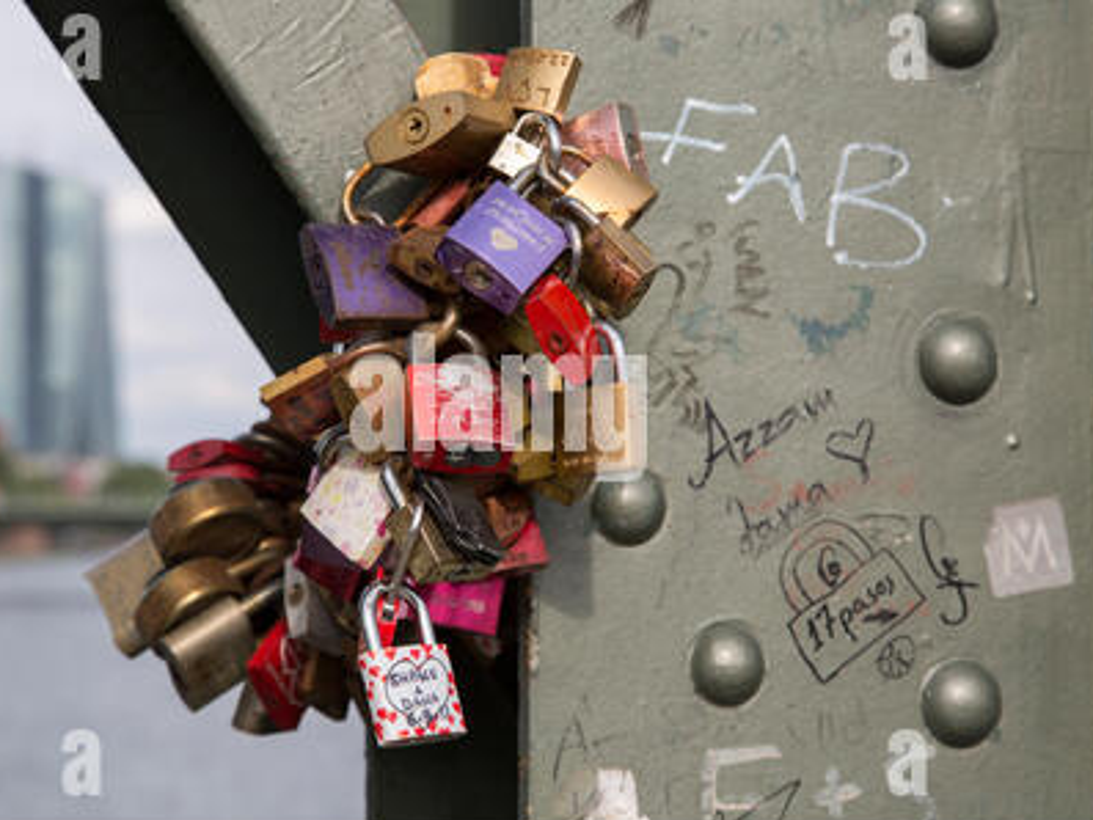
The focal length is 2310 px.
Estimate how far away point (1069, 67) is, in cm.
98.9
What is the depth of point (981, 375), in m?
0.963
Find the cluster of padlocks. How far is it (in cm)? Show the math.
Pixel: (444, 488)
Opposite edges: (235, 725), (576, 59)
Size in pixels = √((576 - 235)² + (725 - 59)²) = 748 px
Physical size ≈ 28.8 cm
Depth = focal length · physical size / size in pixels = 2310 · 28.8 / 748 = 88.9 cm
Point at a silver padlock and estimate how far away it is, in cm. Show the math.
Pixel: (125, 590)
Opposite edges: (119, 648), (139, 532)
Size in pixels = √((139 - 119)² + (648 - 532)²) = 118 px
Physical size ≈ 5.7 cm
Depth = focal length · physical size / size in pixels = 2310 · 5.7 / 118 = 111.6 cm
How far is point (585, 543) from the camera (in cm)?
93.6
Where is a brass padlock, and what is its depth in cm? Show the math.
Pixel: (202, 587)
Opposite edges: (133, 620), (287, 546)
Size in pixels = √((287 - 133)² + (620 - 546)²) = 171 px
Physical size ≈ 7.8 cm
Depth = focal length · physical size / size in pixels = 2310 · 7.8 / 171 = 105.4 cm
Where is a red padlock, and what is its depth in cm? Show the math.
Pixel: (279, 678)
Opposite edges: (279, 620), (284, 730)
Size in pixels = √((284 - 279)² + (730 - 620)²) = 110 px
Physical size ≈ 5.0 cm
Depth = focal length · physical size / size in pixels = 2310 · 5.0 / 110 = 105.0 cm
